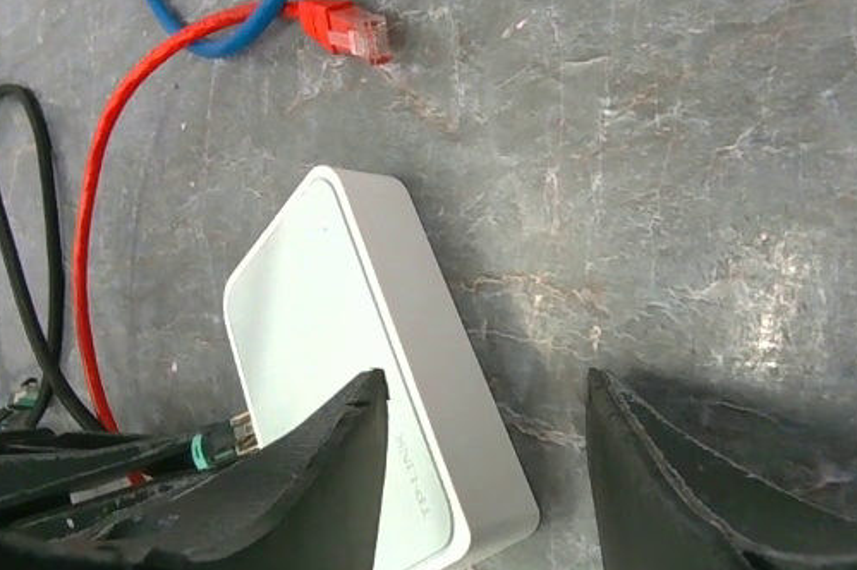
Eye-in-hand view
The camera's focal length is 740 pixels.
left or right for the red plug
left
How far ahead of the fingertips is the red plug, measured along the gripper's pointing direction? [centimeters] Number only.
10.3
